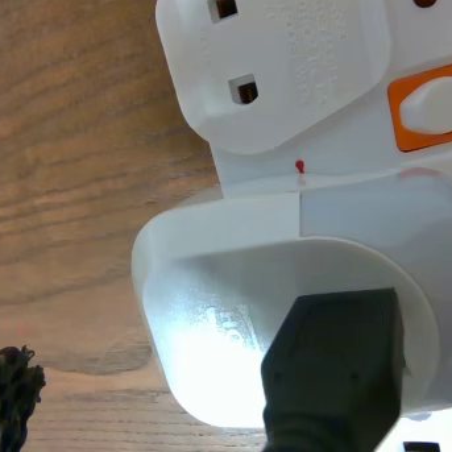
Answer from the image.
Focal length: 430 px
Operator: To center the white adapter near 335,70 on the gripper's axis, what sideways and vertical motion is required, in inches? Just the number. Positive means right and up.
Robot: [+0.9, +2.4]
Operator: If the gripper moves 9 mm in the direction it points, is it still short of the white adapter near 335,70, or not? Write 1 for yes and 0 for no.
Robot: 1
